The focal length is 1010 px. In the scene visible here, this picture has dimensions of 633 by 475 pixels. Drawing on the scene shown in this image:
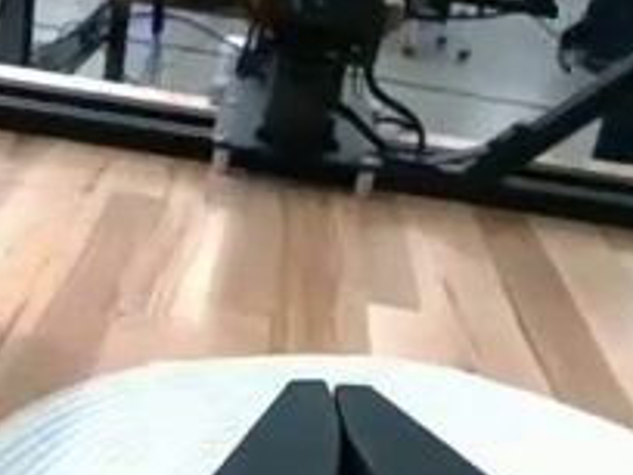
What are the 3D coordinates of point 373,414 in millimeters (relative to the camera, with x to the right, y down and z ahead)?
(5, 17, 99)

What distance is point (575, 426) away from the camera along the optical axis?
44.4 centimetres

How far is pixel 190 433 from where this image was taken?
0.391 m

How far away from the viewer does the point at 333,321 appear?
0.549m

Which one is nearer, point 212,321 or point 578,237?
point 212,321

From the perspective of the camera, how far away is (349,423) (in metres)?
0.095

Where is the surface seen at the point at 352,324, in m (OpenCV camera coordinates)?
(0.018, 0.047, 0.548)

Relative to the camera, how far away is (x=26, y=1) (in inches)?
68.55

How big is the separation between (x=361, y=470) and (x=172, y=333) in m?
0.425

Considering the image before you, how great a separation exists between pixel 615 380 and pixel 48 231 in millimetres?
331

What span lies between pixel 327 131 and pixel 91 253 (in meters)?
0.236

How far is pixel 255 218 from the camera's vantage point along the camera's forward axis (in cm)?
66.5

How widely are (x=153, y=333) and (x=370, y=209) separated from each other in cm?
25.4

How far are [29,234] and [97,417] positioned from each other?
227 millimetres

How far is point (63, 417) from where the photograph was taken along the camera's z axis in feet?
1.264

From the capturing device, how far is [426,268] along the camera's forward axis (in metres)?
0.635

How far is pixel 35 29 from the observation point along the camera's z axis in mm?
1863

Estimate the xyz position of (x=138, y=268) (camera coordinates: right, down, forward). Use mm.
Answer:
(-102, 18, 565)

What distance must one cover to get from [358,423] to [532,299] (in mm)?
542
